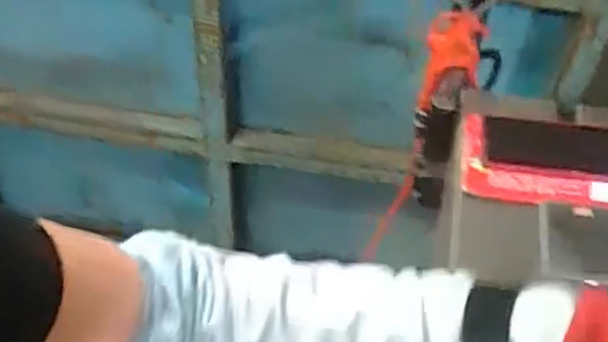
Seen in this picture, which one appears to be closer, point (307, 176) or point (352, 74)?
point (352, 74)

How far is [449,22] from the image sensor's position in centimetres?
83.6

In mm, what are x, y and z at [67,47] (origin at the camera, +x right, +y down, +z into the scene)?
(-440, -229, 1369)

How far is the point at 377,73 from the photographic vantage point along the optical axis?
125.8 centimetres

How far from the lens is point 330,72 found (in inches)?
50.47

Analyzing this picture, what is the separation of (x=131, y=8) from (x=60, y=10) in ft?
0.479

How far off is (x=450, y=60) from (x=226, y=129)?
62.0cm

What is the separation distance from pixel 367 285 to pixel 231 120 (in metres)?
1.065

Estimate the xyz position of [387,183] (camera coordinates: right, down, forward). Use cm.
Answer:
(15.6, 2.3, 137.9)

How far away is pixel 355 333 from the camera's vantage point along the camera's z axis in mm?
337

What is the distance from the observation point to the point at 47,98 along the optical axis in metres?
1.429

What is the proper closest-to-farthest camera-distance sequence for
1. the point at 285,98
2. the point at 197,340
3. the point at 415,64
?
the point at 197,340, the point at 415,64, the point at 285,98

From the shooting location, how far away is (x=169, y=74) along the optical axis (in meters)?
1.344

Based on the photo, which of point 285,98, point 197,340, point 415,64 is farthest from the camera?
point 285,98

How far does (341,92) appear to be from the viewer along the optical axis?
1307mm

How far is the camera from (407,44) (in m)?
1.186

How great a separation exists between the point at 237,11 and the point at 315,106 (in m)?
0.225

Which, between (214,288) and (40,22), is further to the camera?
(40,22)

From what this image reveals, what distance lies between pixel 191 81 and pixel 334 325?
1.057 metres

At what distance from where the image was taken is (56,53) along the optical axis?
4.526 feet

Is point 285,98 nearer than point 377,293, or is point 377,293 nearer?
point 377,293

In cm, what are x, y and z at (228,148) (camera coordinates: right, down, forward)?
(-14.5, -4.4, 141.5)

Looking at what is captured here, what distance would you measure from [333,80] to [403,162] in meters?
0.203
